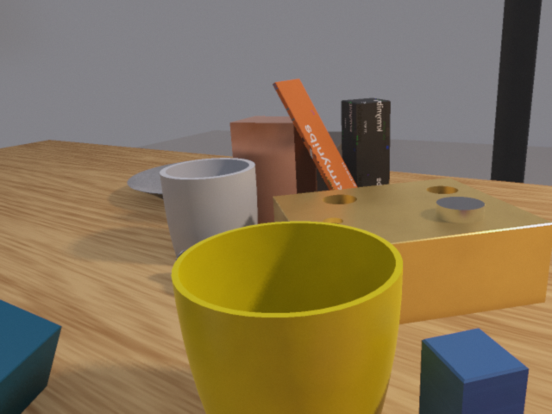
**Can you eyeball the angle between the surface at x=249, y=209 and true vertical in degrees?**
2 deg.

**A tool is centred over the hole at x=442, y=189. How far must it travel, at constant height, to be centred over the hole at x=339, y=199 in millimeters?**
80 mm.

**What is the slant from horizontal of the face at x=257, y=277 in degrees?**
85 deg.

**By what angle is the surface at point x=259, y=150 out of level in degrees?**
90 deg.

